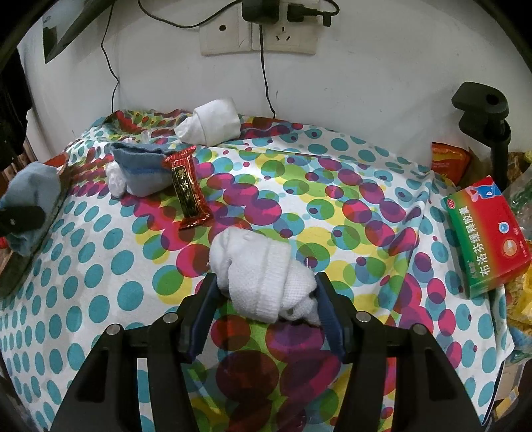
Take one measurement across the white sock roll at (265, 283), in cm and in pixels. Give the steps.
Physical span ≈ 4.3 cm
Edge pixels: (256, 320), (276, 240)
Span in pixels = sqrt((276 - 256)^2 + (320 - 240)^2) = 82 px
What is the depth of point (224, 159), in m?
0.210
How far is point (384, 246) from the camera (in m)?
0.144
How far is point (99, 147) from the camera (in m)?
0.255
